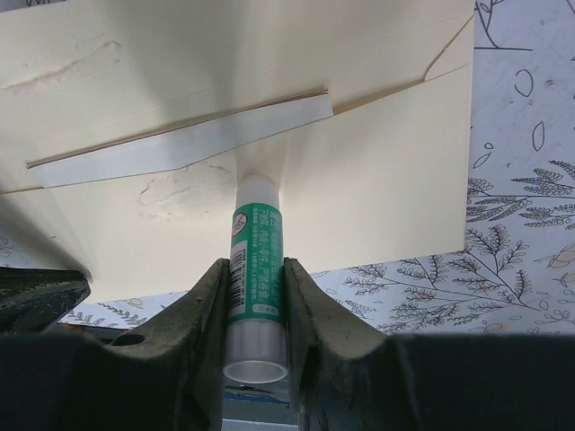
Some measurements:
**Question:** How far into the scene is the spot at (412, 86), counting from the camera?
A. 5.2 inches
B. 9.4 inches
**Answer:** A

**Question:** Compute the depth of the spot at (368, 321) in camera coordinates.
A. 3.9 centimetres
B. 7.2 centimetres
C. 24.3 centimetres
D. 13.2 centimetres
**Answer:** C

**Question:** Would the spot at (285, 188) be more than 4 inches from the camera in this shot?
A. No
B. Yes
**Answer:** B

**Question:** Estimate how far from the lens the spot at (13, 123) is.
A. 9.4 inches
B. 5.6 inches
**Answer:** B

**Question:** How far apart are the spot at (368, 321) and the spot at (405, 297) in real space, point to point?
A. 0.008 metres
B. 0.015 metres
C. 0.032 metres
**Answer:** C

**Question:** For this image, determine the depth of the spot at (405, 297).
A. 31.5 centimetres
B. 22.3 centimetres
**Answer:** B

